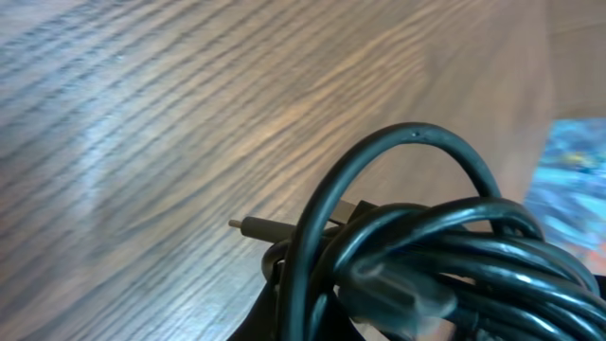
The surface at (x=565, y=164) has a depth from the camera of 840 mm.
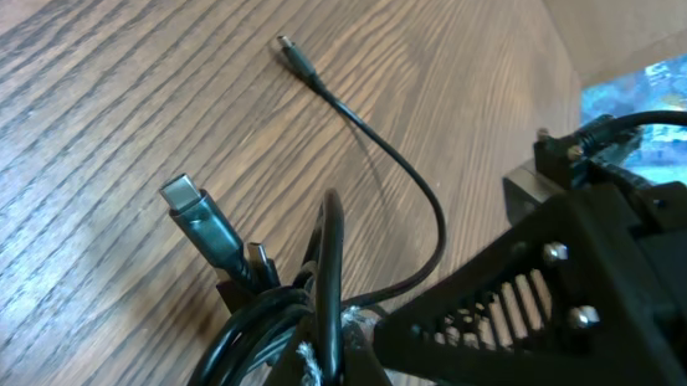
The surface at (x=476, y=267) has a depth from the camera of 131 mm.
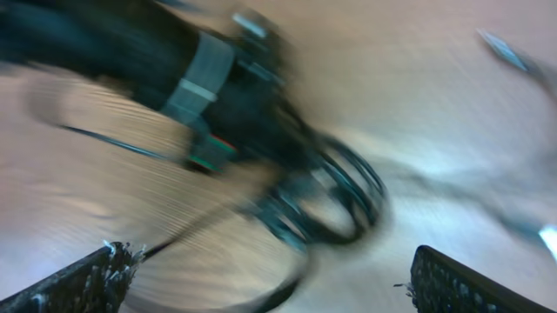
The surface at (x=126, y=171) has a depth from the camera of 357 mm.
